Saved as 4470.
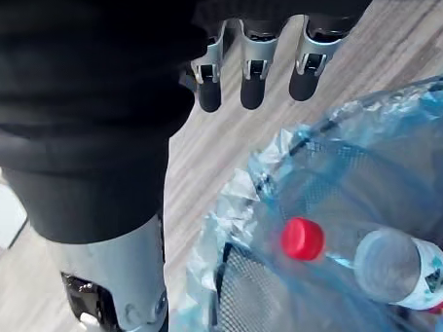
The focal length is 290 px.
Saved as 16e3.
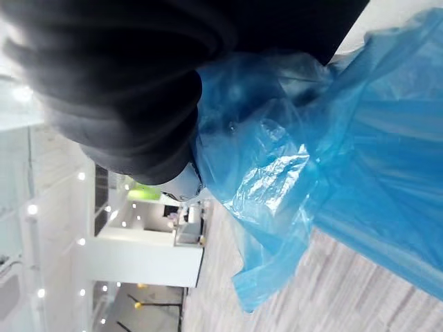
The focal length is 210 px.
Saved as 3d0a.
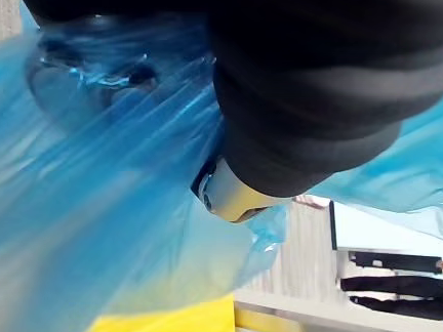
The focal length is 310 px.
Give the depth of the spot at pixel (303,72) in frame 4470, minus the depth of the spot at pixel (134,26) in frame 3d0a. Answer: 0.063 metres
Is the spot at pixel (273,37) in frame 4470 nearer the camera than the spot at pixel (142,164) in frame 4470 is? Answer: no
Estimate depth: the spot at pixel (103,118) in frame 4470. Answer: approximately 0.052 metres
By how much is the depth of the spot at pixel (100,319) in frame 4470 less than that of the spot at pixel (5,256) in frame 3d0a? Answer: 0.062 metres
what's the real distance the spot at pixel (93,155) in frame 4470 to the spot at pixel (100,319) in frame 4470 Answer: approximately 0.056 metres
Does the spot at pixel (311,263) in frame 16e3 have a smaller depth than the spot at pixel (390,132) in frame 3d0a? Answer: no
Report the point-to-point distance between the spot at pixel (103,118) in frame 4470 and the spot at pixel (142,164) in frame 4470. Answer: approximately 0.015 metres
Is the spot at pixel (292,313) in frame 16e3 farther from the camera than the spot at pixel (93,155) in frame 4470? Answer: yes
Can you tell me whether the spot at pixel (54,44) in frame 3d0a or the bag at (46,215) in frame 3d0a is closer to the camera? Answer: the spot at pixel (54,44) in frame 3d0a
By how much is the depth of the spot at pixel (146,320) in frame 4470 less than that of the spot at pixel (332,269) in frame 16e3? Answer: 0.834 metres
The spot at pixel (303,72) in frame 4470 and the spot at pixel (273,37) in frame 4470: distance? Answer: approximately 0.024 metres
